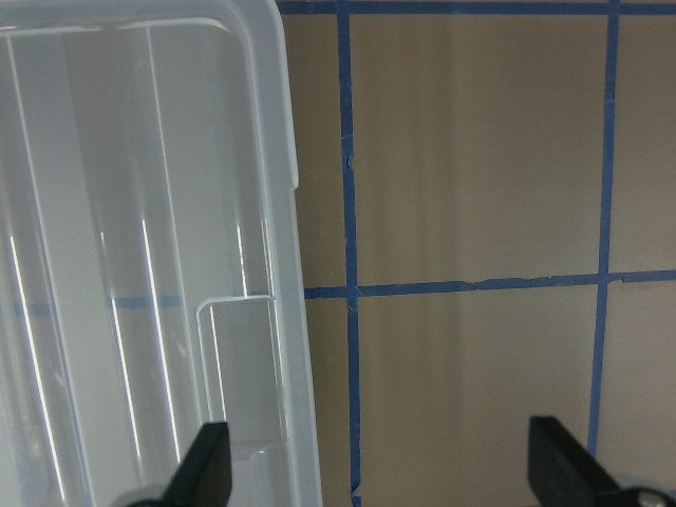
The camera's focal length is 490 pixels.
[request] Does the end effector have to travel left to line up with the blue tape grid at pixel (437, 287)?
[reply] No.
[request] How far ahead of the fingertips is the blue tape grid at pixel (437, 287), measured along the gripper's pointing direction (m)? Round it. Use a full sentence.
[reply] Along the tool axis, the blue tape grid at pixel (437, 287) sits beyond the tool tip by 0.29 m.
